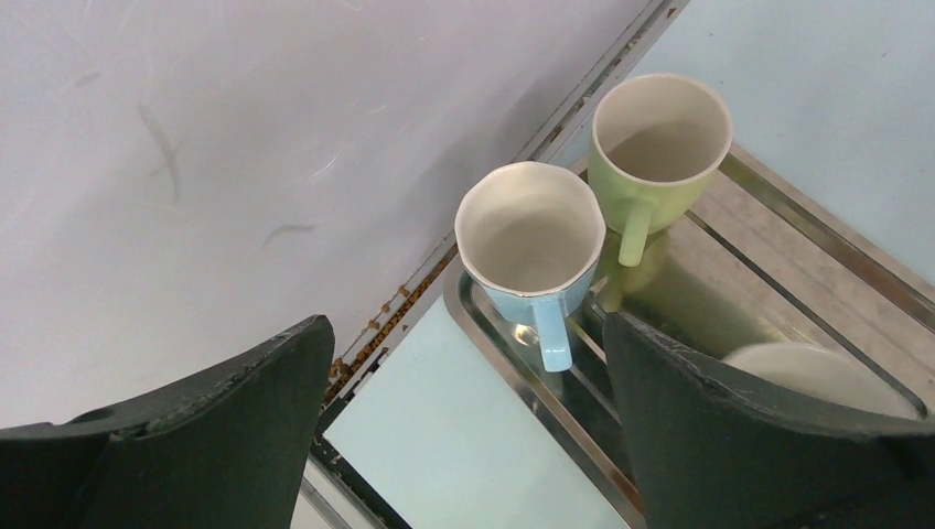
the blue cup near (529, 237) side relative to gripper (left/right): right
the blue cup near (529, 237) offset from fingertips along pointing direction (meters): 0.163
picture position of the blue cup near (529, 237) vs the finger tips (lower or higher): higher
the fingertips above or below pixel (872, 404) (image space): above
